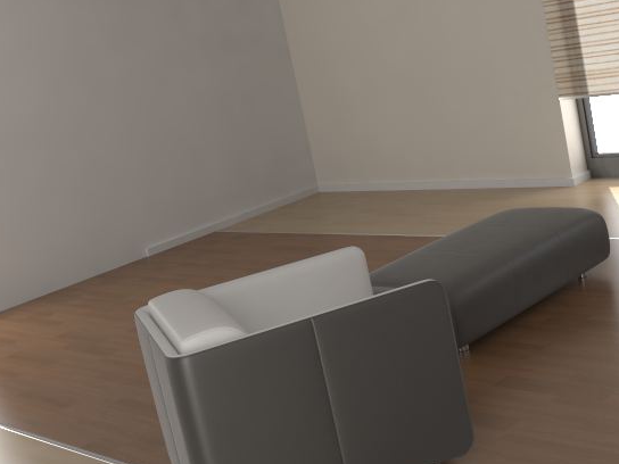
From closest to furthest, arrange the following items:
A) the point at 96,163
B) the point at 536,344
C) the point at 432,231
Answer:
the point at 536,344, the point at 432,231, the point at 96,163

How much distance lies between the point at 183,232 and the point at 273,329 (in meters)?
5.18

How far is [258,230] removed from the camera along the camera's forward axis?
803 centimetres

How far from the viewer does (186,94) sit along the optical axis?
26.8 feet

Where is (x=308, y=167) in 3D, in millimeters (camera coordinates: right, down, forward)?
(-4, -580, 9083)

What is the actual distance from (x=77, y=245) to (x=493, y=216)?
3511 mm

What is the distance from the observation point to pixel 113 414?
4.64 meters

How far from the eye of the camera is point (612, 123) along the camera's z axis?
278 inches

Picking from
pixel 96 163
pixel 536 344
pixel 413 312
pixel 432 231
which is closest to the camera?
pixel 413 312

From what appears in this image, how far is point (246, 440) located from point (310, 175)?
6095mm

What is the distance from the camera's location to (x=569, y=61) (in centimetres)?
687

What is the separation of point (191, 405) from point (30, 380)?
2.64 m

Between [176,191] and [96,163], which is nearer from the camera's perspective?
[96,163]

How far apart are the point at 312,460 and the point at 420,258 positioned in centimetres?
174

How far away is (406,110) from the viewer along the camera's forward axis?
812cm

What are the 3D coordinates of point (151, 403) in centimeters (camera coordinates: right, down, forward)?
(-71, 78, 468)

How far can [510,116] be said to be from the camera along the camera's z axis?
7.40m

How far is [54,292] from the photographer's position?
7.40 metres

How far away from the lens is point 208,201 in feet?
27.4

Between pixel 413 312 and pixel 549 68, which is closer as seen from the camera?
pixel 413 312

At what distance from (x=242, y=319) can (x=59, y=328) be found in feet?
9.50

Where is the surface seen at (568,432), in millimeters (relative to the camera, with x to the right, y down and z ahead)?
(889, 690, 3454)

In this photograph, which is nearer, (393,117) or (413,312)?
(413,312)
